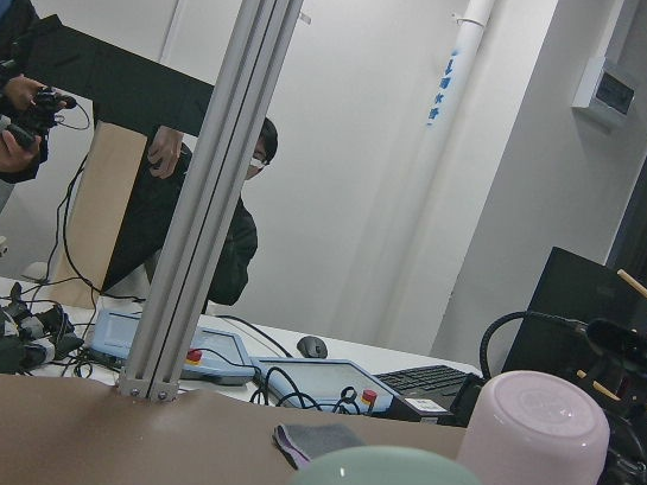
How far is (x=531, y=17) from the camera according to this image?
8.173ft

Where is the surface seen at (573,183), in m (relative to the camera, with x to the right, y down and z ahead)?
(1.236, -0.293, 2.684)

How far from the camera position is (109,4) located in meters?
2.28

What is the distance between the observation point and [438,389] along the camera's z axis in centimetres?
139.3

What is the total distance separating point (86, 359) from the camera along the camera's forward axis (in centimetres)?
94.9

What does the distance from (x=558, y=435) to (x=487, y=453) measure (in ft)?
0.11

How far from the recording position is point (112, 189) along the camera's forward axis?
116.6 centimetres

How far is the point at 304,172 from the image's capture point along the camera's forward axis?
2.73 m

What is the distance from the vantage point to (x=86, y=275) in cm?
118.0

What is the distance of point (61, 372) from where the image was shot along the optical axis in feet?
2.91

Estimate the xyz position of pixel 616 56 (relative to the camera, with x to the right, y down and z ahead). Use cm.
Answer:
(138.6, -88.2, 255.6)

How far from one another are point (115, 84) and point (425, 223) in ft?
6.16

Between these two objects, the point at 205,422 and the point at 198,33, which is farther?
the point at 198,33

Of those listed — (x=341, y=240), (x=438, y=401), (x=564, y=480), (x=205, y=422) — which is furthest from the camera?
(x=341, y=240)

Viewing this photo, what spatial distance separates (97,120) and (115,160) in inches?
3.48

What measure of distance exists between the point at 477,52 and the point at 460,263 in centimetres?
107.2

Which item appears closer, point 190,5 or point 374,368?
point 374,368

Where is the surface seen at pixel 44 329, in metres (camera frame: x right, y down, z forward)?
(-0.471, 0.146, 0.949)

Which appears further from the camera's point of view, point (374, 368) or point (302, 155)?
point (302, 155)

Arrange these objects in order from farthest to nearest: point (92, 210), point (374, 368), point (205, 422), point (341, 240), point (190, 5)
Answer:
point (341, 240)
point (190, 5)
point (374, 368)
point (92, 210)
point (205, 422)

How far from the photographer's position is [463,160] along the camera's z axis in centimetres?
263.4

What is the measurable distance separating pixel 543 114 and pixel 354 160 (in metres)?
0.92

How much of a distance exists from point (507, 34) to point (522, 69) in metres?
0.24
